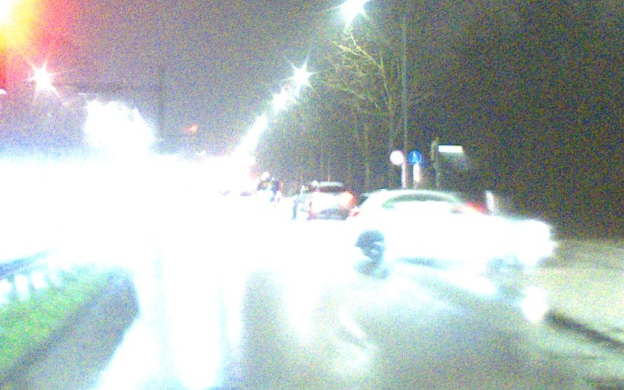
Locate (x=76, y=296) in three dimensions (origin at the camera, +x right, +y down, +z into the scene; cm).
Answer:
(-302, 124, 1461)

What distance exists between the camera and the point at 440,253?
2375cm

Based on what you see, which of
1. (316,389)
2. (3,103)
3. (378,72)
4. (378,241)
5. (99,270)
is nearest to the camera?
(316,389)

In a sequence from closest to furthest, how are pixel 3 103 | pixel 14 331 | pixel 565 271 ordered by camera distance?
pixel 14 331 → pixel 3 103 → pixel 565 271

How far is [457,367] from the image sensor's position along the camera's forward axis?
1054cm

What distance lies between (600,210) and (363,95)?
43.7 ft

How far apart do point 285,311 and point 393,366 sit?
16.5ft

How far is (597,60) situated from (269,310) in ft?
155

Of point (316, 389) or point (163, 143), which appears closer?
point (316, 389)

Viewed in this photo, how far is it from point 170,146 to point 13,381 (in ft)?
131

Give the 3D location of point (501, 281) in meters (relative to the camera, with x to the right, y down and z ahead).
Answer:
(3.24, 1.41, 20.11)

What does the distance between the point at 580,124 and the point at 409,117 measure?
15.9 meters

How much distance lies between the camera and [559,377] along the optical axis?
10240 mm

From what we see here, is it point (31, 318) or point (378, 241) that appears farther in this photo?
point (378, 241)

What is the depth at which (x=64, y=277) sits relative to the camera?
54.6ft

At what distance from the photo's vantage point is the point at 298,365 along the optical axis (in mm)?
10646

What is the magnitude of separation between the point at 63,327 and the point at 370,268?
1276 centimetres

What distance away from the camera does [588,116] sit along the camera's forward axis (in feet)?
221

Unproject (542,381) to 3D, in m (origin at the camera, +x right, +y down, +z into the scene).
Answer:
(1.93, 1.49, 9.84)

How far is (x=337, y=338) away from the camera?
41.1 feet

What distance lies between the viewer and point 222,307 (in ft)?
50.2

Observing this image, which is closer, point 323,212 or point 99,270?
point 99,270

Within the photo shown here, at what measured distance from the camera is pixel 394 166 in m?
56.7
